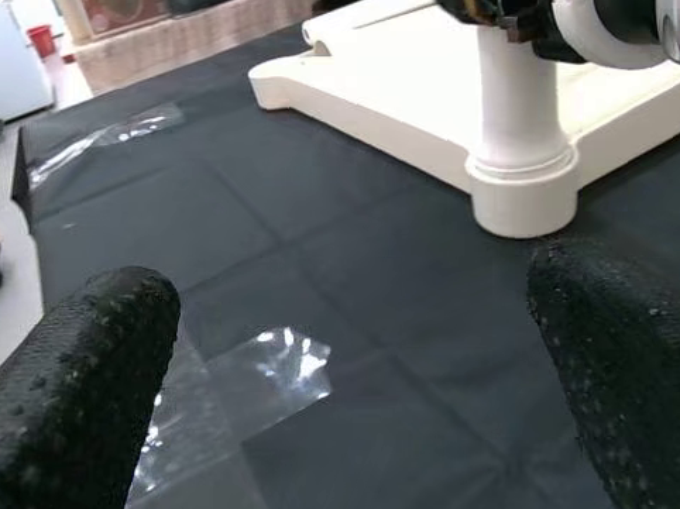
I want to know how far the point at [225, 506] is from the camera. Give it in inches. Roughly 8.7 in.
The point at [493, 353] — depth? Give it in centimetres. It's 25.7 cm away.
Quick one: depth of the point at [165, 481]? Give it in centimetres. Approximately 23.6 cm.
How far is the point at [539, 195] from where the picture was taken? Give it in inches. Depth: 11.5 in.
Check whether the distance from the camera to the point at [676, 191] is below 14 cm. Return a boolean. false
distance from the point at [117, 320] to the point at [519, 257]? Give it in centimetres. Estimated: 26.1 cm.
